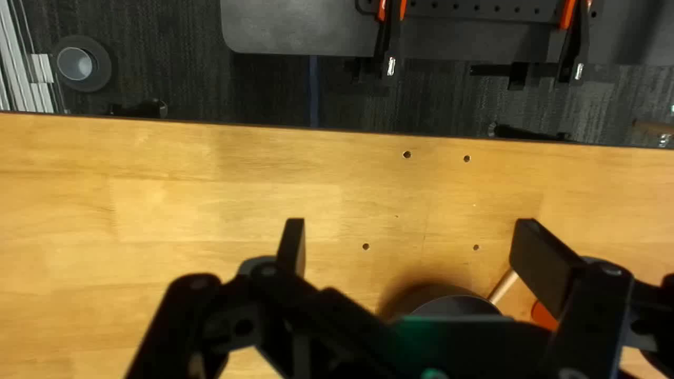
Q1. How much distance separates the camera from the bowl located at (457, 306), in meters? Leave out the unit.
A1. 0.496

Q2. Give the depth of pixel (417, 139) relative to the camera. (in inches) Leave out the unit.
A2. 19.1

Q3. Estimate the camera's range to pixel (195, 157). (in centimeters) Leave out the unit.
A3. 45.2

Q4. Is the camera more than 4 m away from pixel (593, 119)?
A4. No.

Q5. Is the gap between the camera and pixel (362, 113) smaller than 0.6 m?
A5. No.

